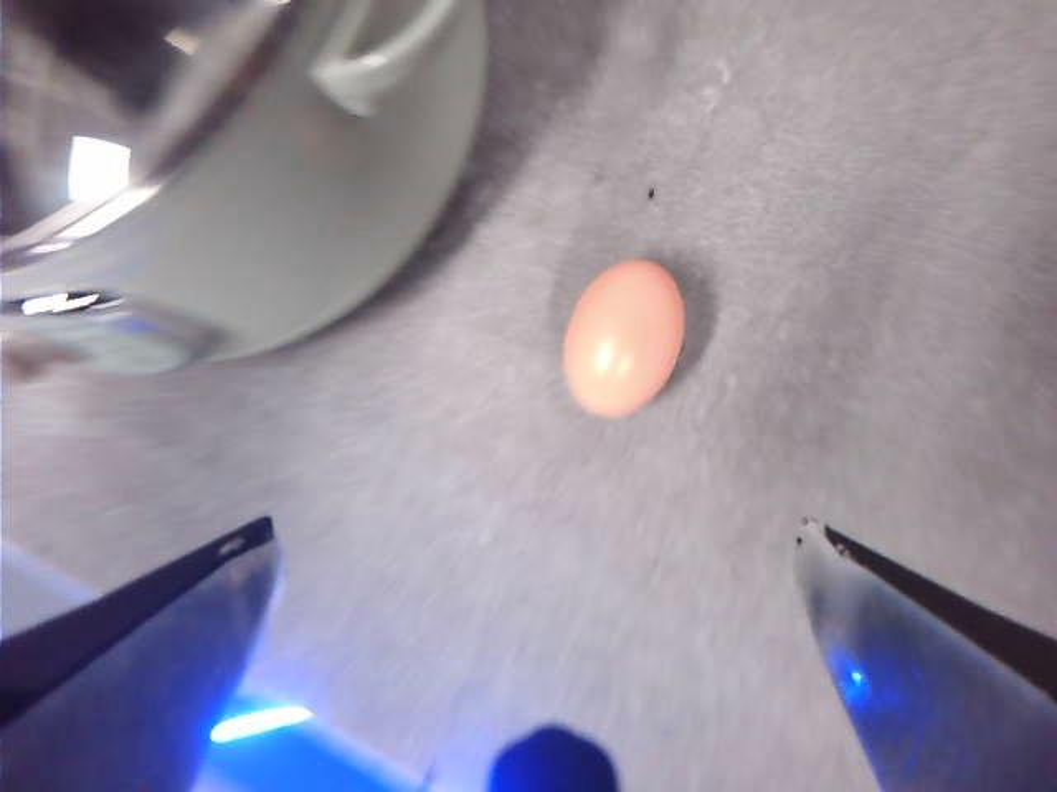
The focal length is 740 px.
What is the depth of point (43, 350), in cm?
26.7
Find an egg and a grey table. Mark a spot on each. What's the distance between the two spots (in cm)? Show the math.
Egg: at (626, 339), depth ≈ 26.8 cm
Grey table: at (859, 231), depth ≈ 28.8 cm
Difference in the image plane ≈ 10.1 cm
Depth difference = 28.8 - 26.8 = 2.0 cm
Straight-line distance = √(difference in the image plane² + depth difference²) = √(10.1² + 2.0²) = 10.3 cm
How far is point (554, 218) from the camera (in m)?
0.323
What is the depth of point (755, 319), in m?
0.293
